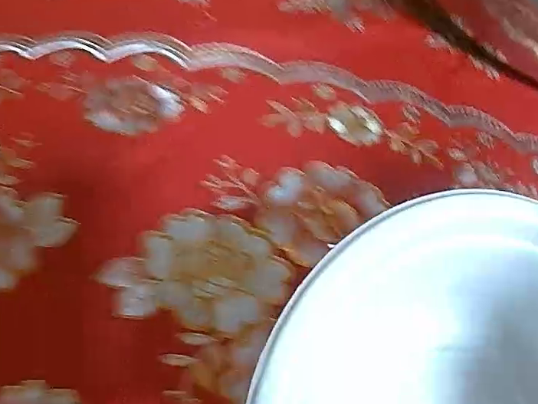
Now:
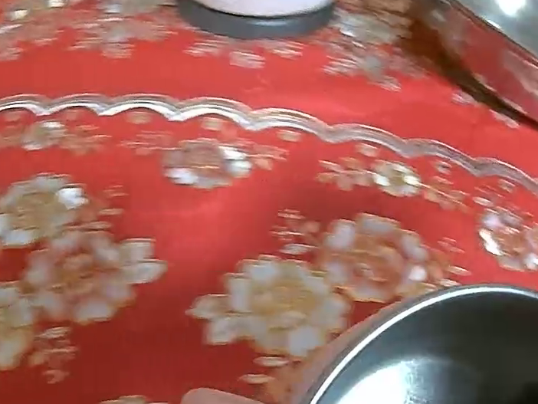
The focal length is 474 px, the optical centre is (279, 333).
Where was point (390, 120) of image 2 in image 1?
[352, 60]
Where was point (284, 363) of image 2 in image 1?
[211, 341]
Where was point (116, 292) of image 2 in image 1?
[21, 258]
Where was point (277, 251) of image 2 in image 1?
[209, 206]
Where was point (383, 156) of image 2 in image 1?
[342, 98]
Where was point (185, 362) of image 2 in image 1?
[94, 340]
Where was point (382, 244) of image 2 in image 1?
[336, 199]
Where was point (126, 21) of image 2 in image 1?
out of view
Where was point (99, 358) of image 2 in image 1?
out of view
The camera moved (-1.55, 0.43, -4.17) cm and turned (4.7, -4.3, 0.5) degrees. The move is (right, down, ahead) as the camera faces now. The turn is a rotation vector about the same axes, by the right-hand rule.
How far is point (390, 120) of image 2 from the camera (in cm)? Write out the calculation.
In image 1: (352, 60)
Lens distortion: too large to triangulate
Estimated depth ≈ 30.2 cm
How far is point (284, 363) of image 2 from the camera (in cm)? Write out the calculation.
In image 1: (211, 341)
Lens distortion: small
Corrected for the turn = (211, 341) rotated by (-4.7, 4.3, -0.5) degrees = (247, 380)
Parallax in x = 247 − 284 = -37 px
Pixels from centre = 247 − 279 = -32 px
Depth = (focal length × move right − pixels from centre × move ahead) ÷ parallax = (474 × (-1.55) − (-32) × (-4.17)) ÷ (-37) = (-734.7 − 133.44) ÷ (-37) = -868.14 ÷ (-37) = 23.5 cm
